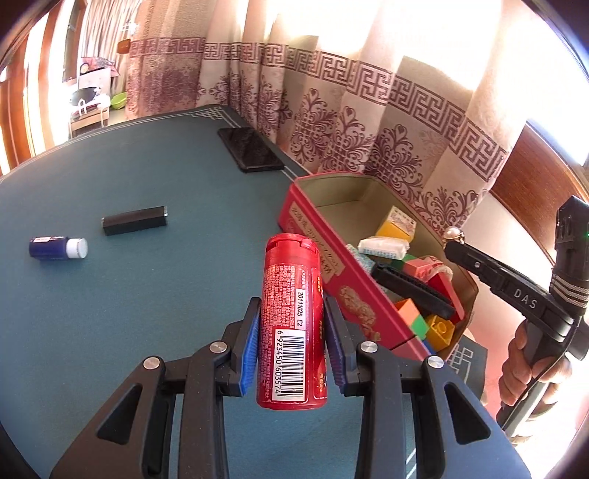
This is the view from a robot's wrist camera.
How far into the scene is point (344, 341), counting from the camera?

8.2 cm.

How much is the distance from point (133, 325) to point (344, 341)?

17.6 cm.

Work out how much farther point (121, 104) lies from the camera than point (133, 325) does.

226.9 cm.

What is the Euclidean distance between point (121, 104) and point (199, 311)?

432.6 cm.

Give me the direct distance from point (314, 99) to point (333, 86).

4.0 cm.

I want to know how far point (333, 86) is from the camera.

28.7 cm.

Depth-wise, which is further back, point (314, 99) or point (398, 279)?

Point (314, 99).

